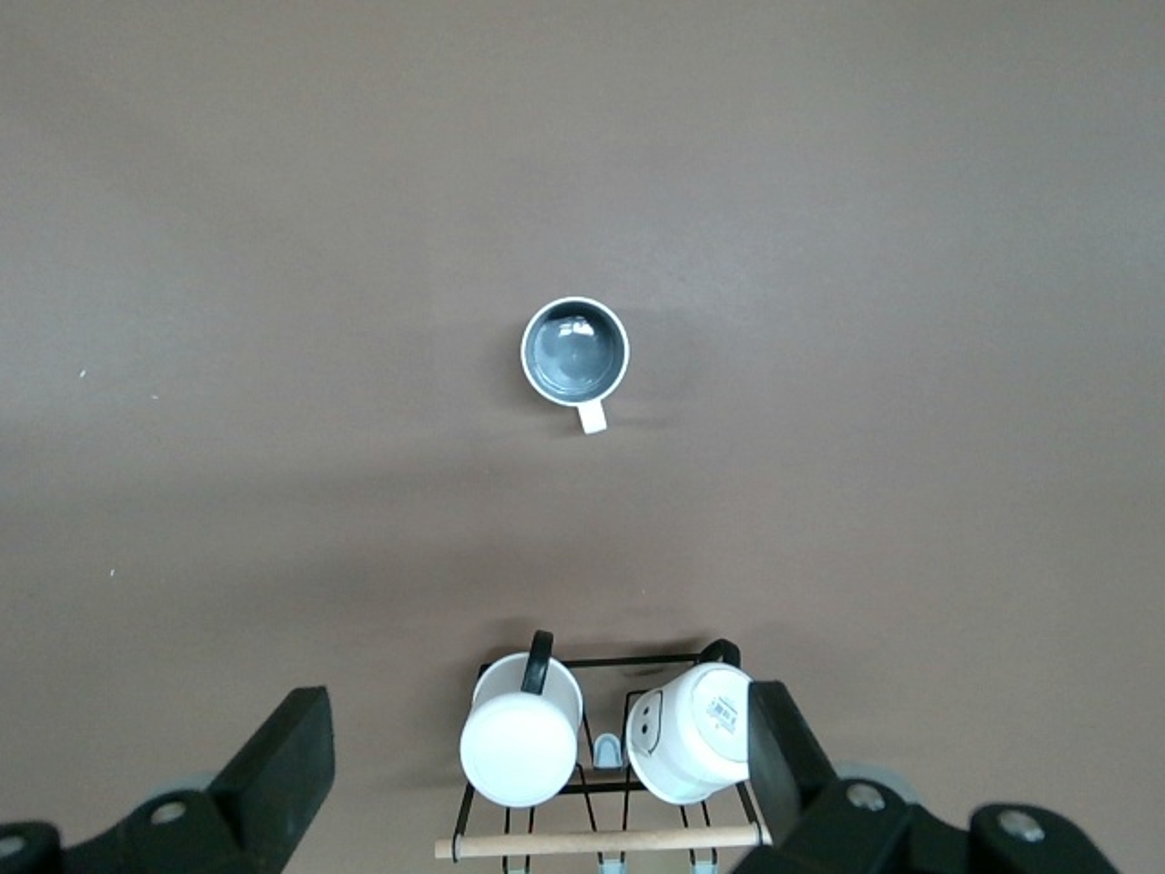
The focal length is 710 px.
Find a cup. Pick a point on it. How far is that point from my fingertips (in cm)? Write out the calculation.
Where the fingertips would meet: at (540, 696), depth: about 16.4 cm
Cup: at (576, 352), depth: about 59.9 cm
Forward = object depth - fingertip depth = 59.9 - 16.4 = 43.5 cm
Right of the fingertips: about 0.1 cm
Down from the fingertips: about -13.4 cm
Distance = sqrt(forward^2 + right^2 + down^2) = sqrt(43.5^2 + 0.1^2 + (-13.4)^2) = 45.5 cm
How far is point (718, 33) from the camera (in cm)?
59.4
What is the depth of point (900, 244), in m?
0.618
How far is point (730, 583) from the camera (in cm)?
65.5
